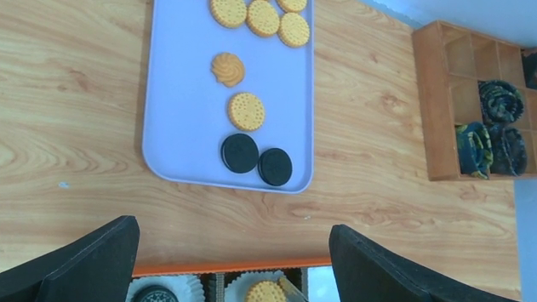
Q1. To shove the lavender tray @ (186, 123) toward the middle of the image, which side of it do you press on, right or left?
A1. left

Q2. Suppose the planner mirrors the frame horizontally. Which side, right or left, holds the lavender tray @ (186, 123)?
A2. right

